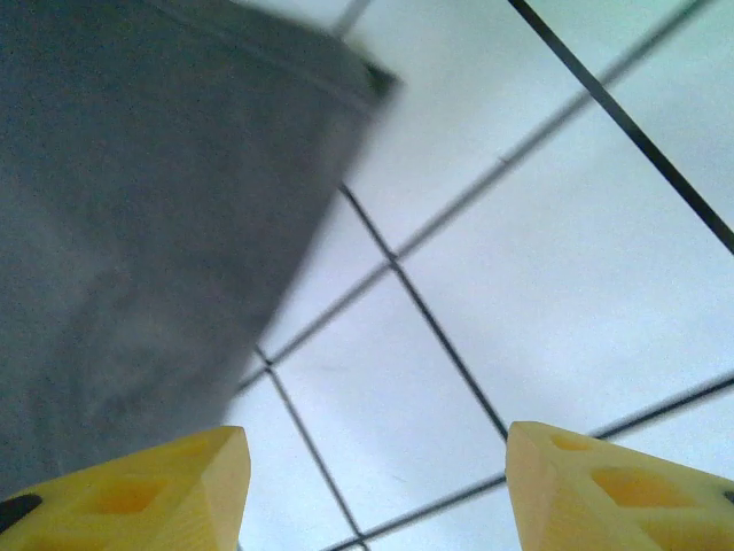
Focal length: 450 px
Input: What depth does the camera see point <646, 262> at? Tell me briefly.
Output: Around 0.149 m.
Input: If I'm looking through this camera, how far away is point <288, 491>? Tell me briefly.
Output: It's 0.252 m away.
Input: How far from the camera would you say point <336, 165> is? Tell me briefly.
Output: 0.210 m.
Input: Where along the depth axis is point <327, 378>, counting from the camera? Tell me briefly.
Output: 0.229 m, roughly.
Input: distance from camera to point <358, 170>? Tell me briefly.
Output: 0.207 m or so.
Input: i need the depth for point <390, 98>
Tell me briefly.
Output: Maybe 0.195 m.
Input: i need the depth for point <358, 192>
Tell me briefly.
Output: About 0.208 m.
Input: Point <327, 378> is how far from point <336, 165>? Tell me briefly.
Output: Close to 0.104 m.
